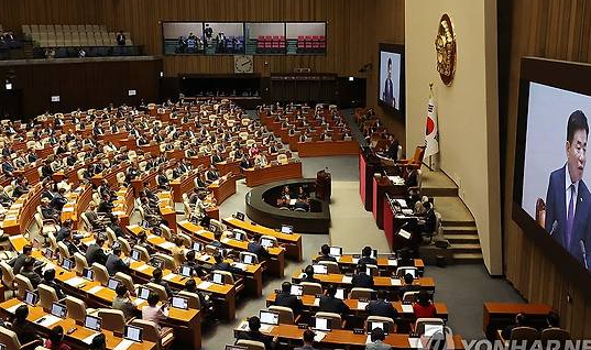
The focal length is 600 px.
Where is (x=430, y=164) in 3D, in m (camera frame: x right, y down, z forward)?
(4.00, -0.31, 17.90)

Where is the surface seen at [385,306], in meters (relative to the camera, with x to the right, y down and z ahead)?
(1.39, 2.03, 9.34)

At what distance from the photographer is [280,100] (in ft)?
125

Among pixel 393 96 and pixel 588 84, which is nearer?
pixel 588 84

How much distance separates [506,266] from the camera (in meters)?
12.5

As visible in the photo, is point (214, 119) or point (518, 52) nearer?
point (518, 52)

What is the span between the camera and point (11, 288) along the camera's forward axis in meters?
10.6

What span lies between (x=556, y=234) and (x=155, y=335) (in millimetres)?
6147

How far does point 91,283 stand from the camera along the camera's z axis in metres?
10.6

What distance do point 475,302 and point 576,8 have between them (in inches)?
219

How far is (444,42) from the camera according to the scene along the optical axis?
15878 millimetres

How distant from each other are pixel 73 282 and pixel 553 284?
820 cm

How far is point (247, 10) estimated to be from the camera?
37260mm

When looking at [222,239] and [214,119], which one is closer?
[222,239]

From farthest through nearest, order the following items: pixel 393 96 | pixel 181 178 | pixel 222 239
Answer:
pixel 393 96 → pixel 181 178 → pixel 222 239

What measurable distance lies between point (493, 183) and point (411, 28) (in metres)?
9.73

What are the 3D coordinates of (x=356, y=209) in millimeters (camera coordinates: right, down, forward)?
(1756, 1006, 17542)

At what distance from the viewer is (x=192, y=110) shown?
32.4 meters

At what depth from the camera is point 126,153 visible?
71.7 ft

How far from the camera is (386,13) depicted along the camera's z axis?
1231 inches

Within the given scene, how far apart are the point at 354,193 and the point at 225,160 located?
18.3ft

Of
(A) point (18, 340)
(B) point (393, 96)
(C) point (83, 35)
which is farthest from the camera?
(C) point (83, 35)

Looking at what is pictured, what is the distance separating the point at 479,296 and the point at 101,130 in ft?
62.0
